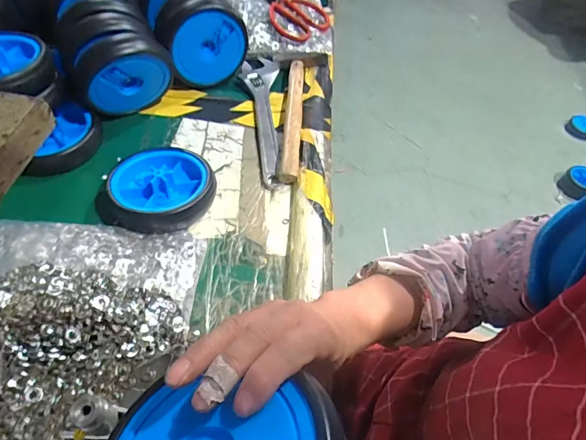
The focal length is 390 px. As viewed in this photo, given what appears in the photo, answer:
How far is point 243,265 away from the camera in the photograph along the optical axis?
1.578ft

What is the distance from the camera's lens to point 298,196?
0.534m

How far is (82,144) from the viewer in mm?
540

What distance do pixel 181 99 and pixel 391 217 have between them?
990 mm

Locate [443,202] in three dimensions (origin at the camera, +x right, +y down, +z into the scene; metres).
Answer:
(0.575, -0.066, 1.513)

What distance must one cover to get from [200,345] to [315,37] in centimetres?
66.6

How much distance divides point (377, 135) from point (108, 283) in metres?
1.469

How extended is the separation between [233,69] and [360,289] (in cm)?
46.3

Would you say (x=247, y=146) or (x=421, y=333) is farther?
(x=247, y=146)

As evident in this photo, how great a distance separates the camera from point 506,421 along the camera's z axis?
0.784 feet

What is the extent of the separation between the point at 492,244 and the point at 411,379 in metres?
0.164

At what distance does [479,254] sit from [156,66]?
475mm

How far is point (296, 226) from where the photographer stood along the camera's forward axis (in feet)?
1.671

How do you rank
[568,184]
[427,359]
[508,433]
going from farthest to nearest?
[568,184] → [427,359] → [508,433]

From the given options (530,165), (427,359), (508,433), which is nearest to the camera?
(508,433)

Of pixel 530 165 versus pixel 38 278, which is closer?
pixel 38 278

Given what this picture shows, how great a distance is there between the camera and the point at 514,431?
229 millimetres

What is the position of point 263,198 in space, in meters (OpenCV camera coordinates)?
(-0.041, -0.029, 0.541)

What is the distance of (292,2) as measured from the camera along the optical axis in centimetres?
75.1

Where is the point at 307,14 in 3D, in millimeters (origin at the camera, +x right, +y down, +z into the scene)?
(28, -389, 747)

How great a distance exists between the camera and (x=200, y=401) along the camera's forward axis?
206 millimetres

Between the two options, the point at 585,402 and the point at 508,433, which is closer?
the point at 585,402

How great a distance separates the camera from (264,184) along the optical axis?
1.830 ft
